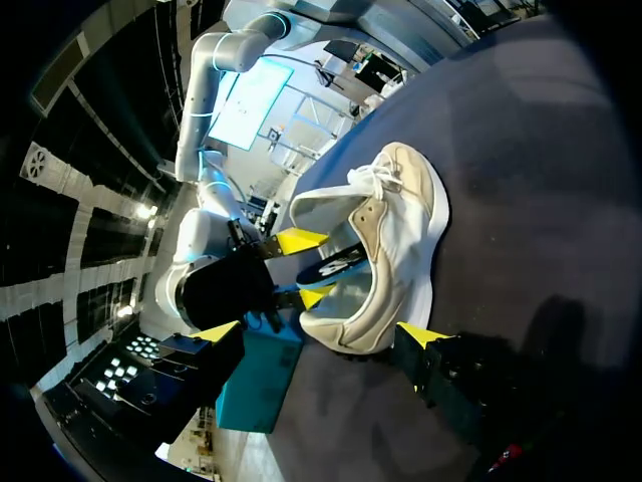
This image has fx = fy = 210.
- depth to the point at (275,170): 458 centimeters
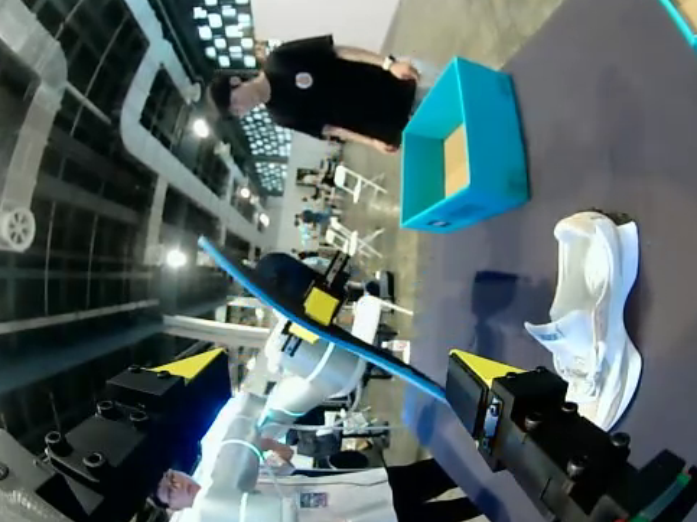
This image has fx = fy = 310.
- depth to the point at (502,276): 56 centimeters
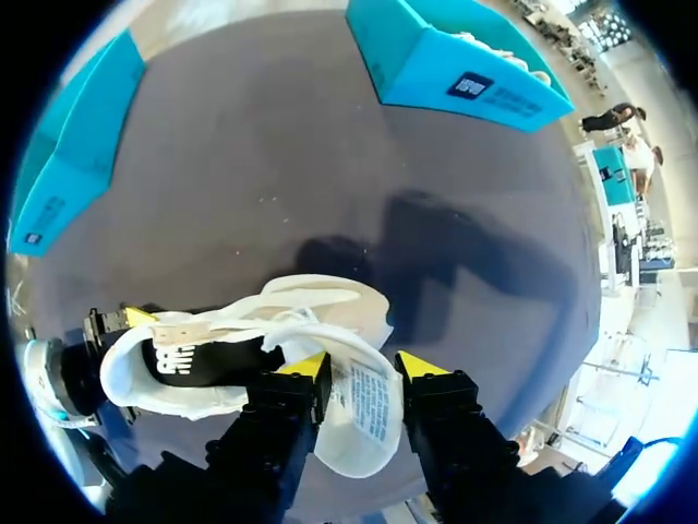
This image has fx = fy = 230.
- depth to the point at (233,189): 21 centimeters
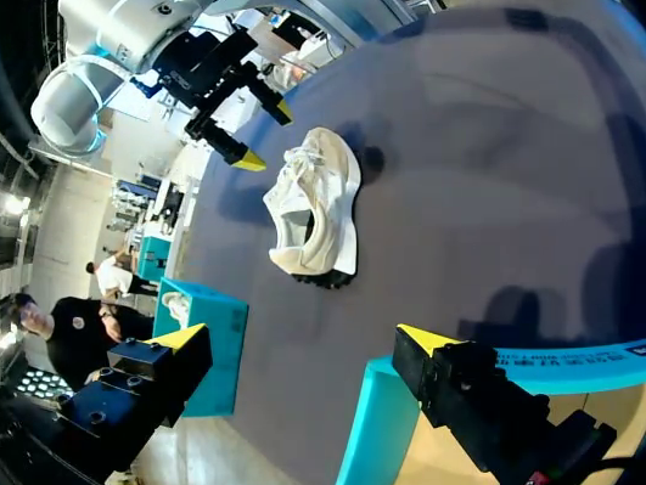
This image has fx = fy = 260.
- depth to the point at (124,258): 358 centimeters
